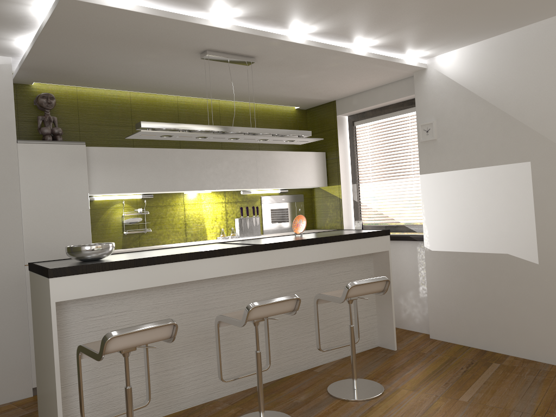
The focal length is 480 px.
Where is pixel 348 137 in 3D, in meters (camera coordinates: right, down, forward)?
(0.88, -0.89, 6.00)

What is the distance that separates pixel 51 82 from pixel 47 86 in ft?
0.43

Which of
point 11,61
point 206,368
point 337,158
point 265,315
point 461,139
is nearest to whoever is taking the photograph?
point 265,315

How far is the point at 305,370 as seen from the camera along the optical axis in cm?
411

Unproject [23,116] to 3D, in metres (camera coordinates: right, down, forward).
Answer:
(-2.30, -0.83, 4.36)

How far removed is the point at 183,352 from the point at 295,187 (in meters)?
2.81

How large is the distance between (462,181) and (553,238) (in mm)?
921

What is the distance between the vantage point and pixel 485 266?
4.31 metres

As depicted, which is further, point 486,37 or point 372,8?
point 486,37

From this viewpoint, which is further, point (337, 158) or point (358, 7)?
point (337, 158)

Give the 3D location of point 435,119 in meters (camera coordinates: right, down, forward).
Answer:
(1.52, -0.86, 4.65)

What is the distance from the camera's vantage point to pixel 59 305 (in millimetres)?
2989

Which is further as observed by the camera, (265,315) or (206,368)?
(206,368)

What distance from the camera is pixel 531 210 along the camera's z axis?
3.96 meters

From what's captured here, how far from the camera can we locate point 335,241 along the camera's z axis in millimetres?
4098

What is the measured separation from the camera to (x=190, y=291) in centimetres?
352

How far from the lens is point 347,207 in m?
5.95

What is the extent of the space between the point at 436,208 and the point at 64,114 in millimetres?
3674

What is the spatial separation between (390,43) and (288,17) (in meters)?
1.14

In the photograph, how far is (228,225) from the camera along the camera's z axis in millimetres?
5576

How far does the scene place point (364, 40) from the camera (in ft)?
13.2

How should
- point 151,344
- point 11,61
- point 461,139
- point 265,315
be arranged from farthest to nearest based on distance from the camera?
point 461,139
point 11,61
point 151,344
point 265,315

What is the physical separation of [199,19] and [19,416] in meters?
3.11
